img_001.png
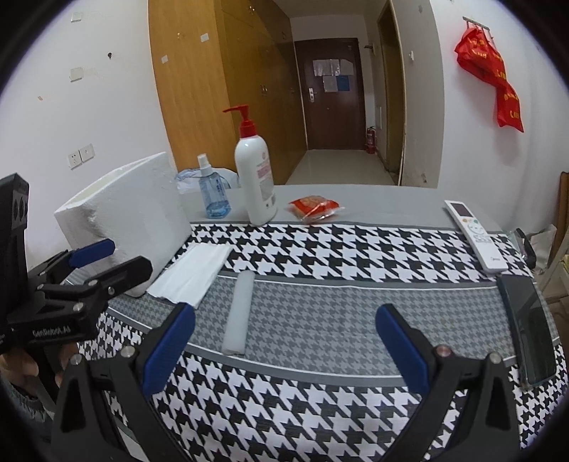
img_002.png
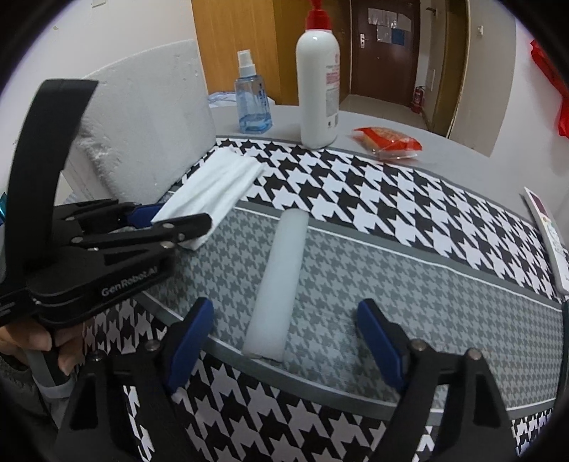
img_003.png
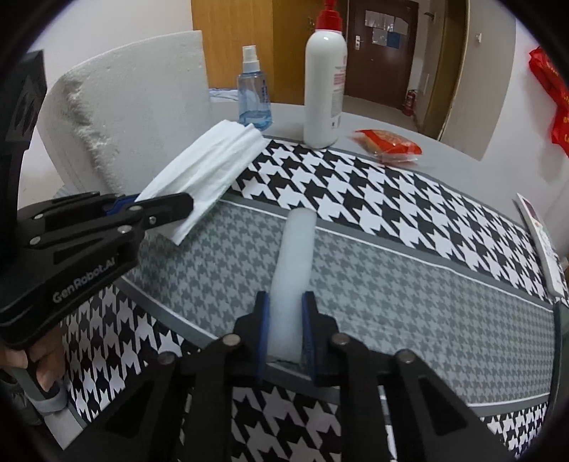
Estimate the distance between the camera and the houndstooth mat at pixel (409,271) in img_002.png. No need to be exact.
14 cm
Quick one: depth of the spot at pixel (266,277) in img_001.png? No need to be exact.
27 cm
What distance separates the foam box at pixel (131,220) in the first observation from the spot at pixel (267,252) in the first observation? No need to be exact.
20 cm
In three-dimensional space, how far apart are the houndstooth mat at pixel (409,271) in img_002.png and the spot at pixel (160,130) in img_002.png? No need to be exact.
26 cm
